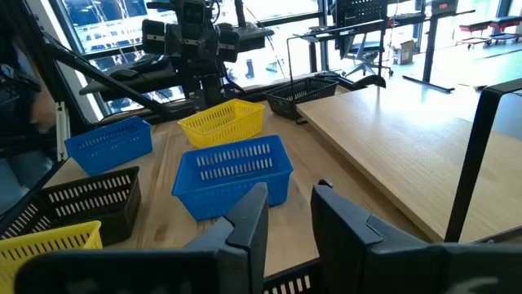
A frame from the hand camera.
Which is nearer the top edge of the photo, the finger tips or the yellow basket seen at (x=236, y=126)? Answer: the yellow basket seen at (x=236, y=126)
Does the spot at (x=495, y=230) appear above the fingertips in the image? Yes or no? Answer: no
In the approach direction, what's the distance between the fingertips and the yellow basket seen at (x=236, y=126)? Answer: about 41.8 cm
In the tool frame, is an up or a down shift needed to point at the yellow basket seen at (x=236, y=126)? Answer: down
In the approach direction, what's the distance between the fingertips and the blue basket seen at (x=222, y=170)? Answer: about 29.5 cm
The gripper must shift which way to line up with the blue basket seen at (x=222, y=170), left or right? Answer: left
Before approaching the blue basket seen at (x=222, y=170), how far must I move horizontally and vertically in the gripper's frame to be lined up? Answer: left: 8.2 cm, then down: 12.9 cm
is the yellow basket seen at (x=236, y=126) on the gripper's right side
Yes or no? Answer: no
